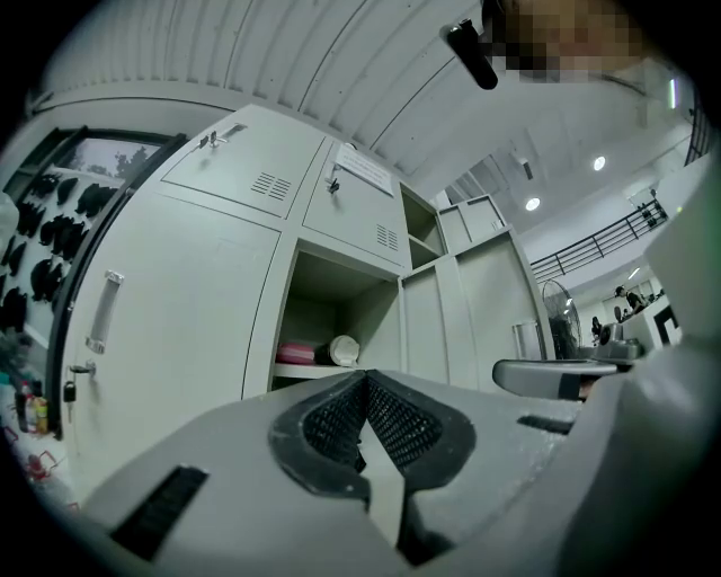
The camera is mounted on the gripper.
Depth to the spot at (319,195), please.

I'd say 347 millimeters.

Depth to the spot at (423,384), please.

I'd say 84 millimeters.

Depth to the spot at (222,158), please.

I'd say 239 millimeters.

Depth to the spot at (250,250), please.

I'd say 231 millimeters.

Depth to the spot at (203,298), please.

I'd say 175 millimeters.

